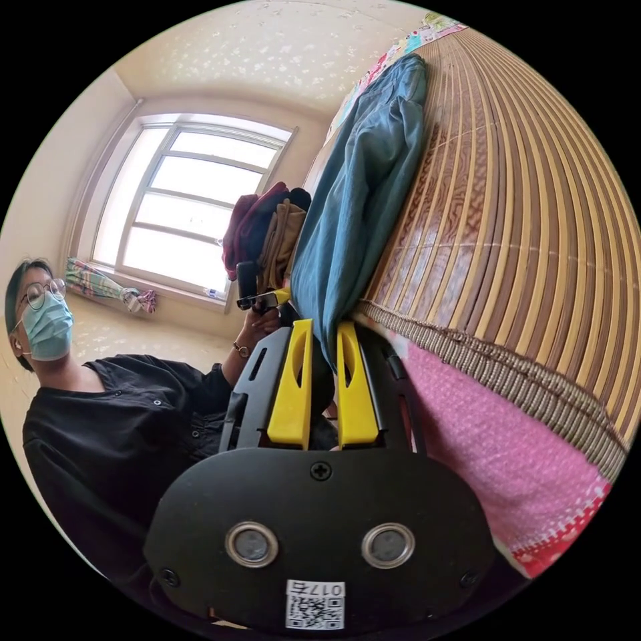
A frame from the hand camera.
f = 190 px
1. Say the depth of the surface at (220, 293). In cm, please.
153.3 cm
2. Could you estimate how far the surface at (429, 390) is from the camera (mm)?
72 mm
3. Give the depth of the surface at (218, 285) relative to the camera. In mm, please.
1575 mm
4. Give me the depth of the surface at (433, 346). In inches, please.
2.7 in
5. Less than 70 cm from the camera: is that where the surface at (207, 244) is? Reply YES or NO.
NO
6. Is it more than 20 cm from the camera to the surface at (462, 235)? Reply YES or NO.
NO
